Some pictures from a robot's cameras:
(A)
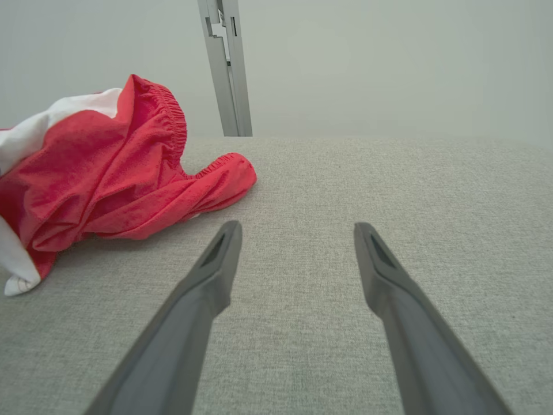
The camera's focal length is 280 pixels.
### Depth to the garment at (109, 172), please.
Somewhere near 19.3 cm.

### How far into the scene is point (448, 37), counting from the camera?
It's roughly 55.9 cm from the lens.

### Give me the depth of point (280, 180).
Estimated at 30.1 cm.

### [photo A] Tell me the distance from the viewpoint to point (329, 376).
Roughly 15.2 cm.

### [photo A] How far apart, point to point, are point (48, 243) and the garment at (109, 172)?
Roughly 6.7 cm in a straight line.

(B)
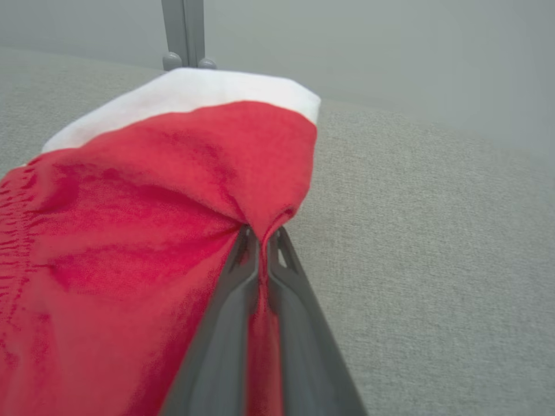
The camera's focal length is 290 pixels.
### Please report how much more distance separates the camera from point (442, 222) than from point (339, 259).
I'd say 4.0 cm.

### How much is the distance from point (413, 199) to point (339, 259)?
Estimated: 9.5 cm.

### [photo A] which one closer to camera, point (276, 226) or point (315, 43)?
Point (276, 226) is the nearer one.

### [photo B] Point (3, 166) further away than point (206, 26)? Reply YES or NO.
NO

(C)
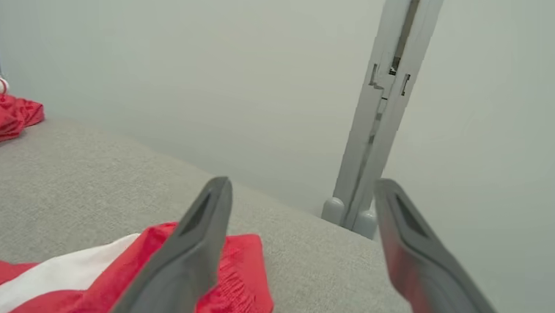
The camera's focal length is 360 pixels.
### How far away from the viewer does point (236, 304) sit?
That's 22.0 cm.

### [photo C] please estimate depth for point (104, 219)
Point (104, 219) sits about 33.1 cm away.

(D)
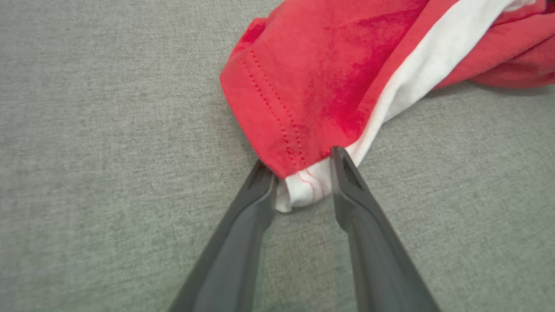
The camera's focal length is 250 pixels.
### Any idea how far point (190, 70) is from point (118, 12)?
Close to 6.4 cm.

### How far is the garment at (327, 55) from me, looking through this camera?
That's 10.9 cm.

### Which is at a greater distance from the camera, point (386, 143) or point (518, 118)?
Point (518, 118) is further.

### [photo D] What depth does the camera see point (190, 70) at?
12.5 cm.

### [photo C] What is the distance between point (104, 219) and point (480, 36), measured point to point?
I get 53.3 cm.

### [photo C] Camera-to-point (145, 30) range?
74.6 cm, roughly.

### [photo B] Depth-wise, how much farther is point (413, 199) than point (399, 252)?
Point (413, 199) sits 3.5 cm further back.

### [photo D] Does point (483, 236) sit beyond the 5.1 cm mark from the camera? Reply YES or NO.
YES

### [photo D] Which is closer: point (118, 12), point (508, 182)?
Point (508, 182), it seems.

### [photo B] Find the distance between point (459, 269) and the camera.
The camera is 21.2 cm from point (459, 269).

